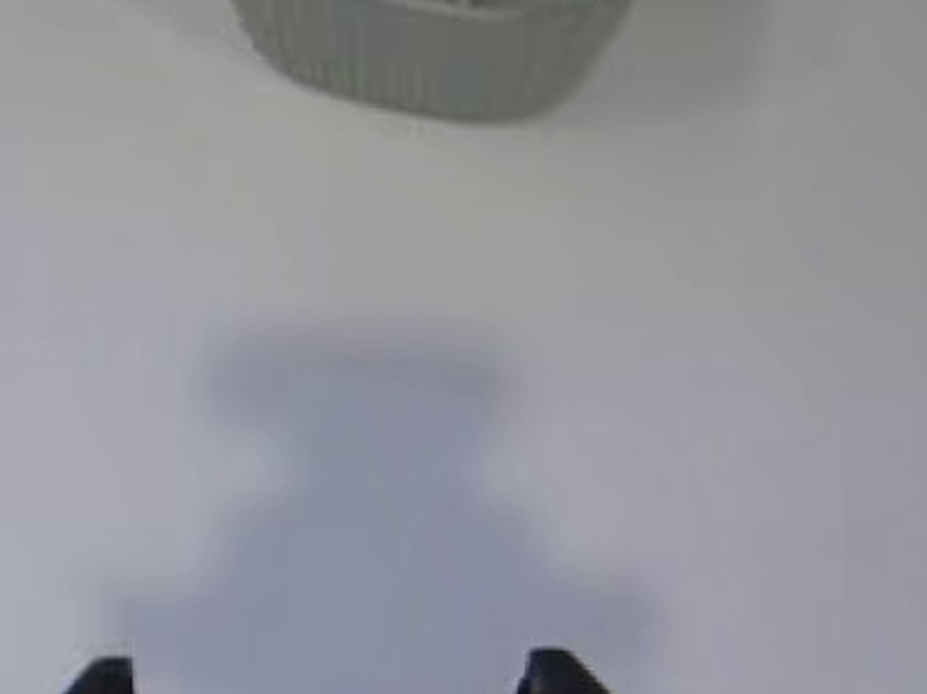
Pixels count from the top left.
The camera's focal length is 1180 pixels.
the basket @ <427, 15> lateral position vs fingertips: 0.038 meters right.
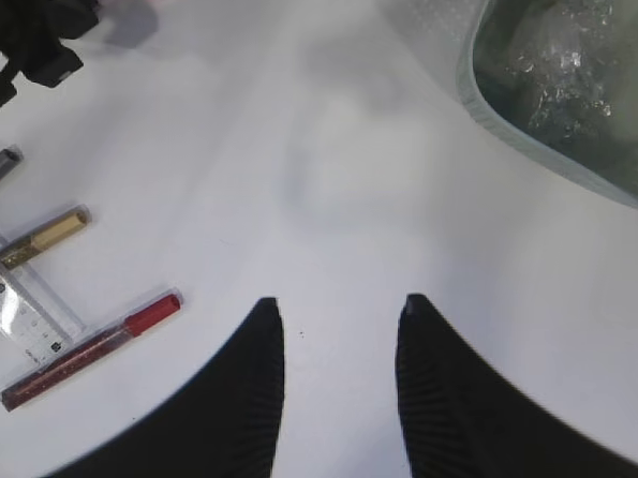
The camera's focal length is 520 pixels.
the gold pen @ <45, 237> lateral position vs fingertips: 0.178 meters left.
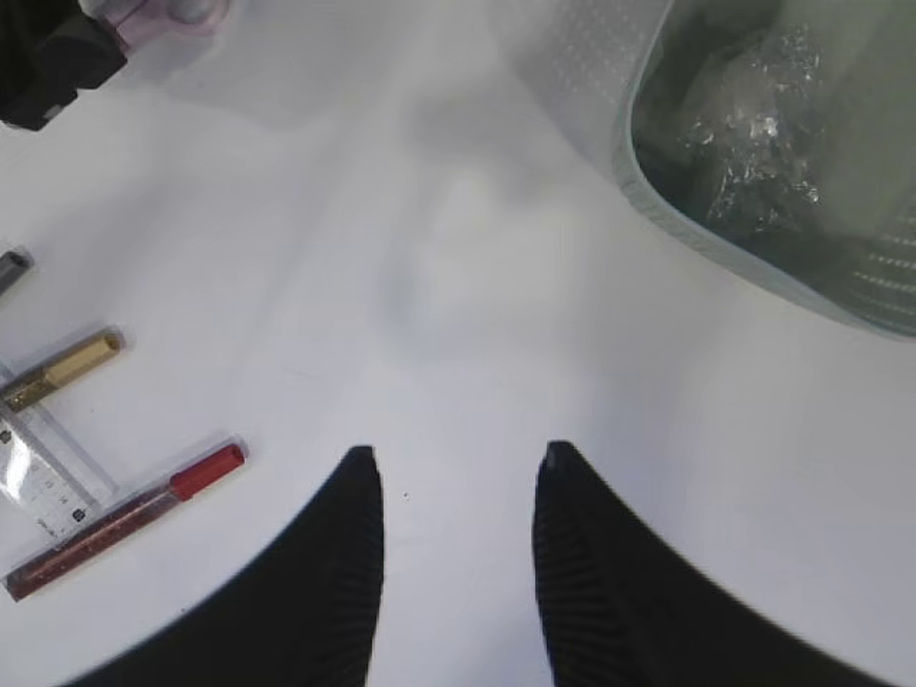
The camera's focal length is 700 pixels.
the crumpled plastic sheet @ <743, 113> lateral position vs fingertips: 0.123 meters right.
